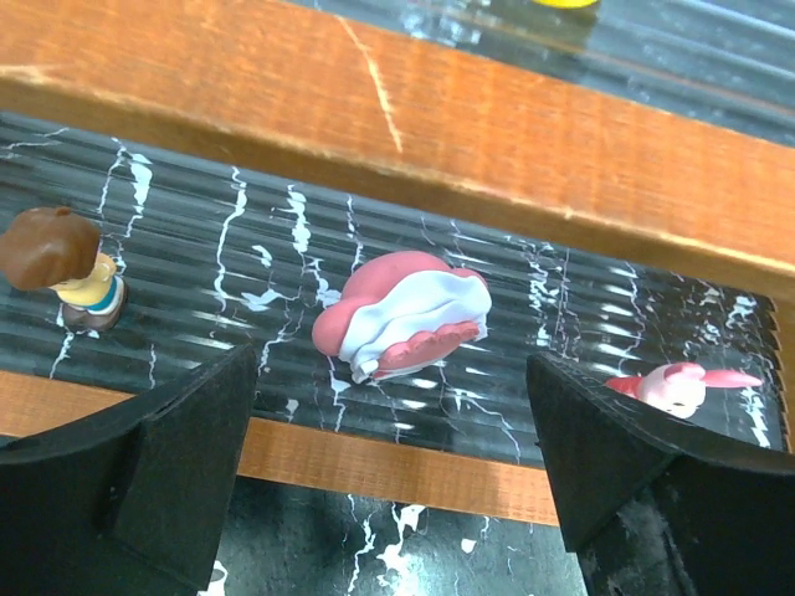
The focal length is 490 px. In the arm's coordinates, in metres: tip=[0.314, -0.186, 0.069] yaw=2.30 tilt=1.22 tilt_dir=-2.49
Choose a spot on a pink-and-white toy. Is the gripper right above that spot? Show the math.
Pink-and-white toy: pixel (406, 309)
Spot straight below the gripper: (392, 365)
Error right in the picture ≈ 0.000 m
Error up in the picture ≈ 0.012 m
Picture right, in the arm's axes = (cos(yaw), sin(yaw)) = (cos(2.30), sin(2.30)) = (-0.666, 0.746)
Picture up, in the arm's axes = (-sin(yaw), cos(yaw)) = (-0.746, -0.666)
Move = error right · picture right + error up · picture up = 0.000 · (-0.666, 0.746) + 0.012 · (-0.746, -0.666) = (-0.009, -0.008) m
New position = tip + move = (0.314, -0.186) + (-0.009, -0.008) = (0.305, -0.194) m
Length of the move = √((-0.009)² + (-0.008)²) = 0.012 m
Lined up (within 0.02 m)? 0.012 < 0.02, so yes
